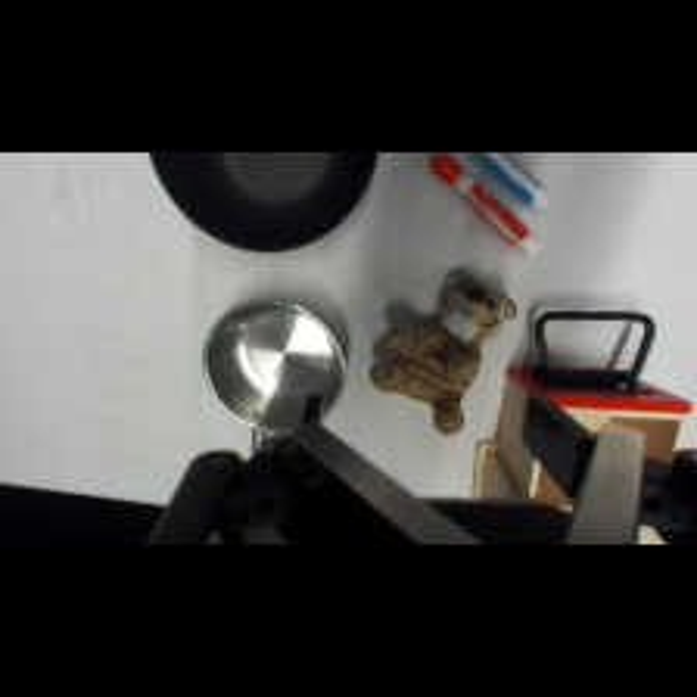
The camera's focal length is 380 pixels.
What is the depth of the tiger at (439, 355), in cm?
34.9
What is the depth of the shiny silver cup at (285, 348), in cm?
38.3
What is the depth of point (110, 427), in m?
0.440
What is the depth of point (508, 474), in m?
0.390
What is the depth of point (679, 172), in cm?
32.4
